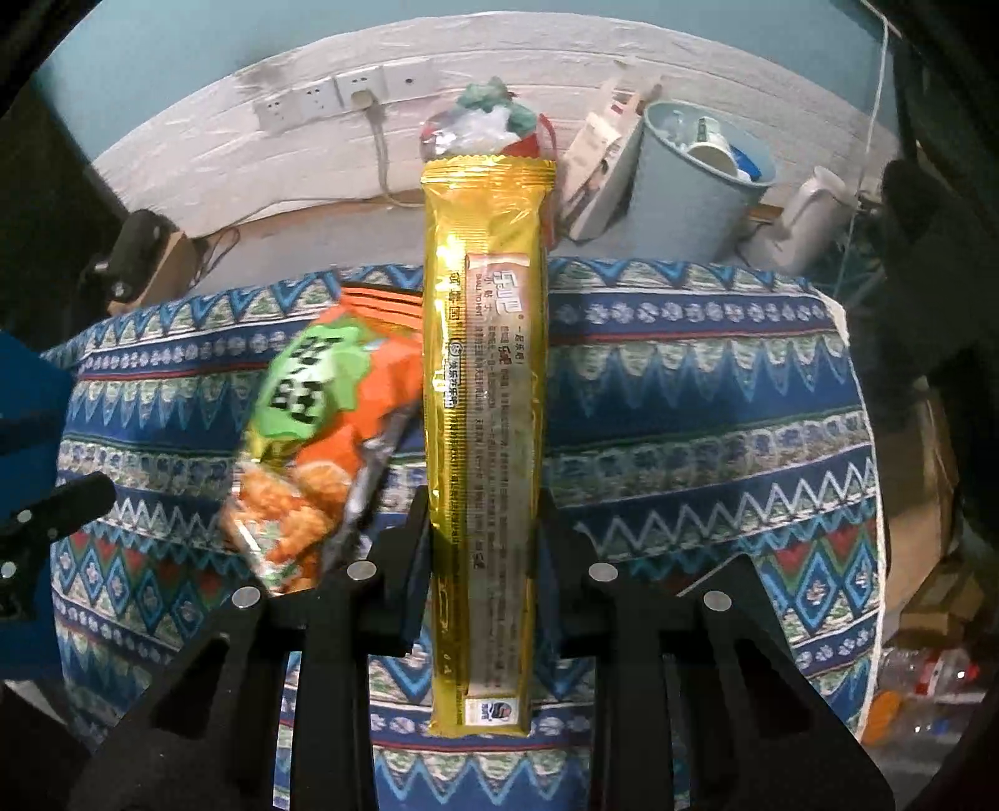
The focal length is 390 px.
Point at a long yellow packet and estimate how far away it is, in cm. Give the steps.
Location: (484, 271)
Opposite edges: (426, 446), (541, 446)
Apparent span = 541 - 426 = 115 px
Real span ≈ 3.0 cm
Distance = focal length × real span / apparent span = 390 × 3.0 / 115 = 10.2 cm
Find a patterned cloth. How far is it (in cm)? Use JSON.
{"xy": [709, 432], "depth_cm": 17.5}
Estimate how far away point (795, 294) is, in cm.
17.7
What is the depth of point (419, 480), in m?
0.181
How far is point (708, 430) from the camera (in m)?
0.175
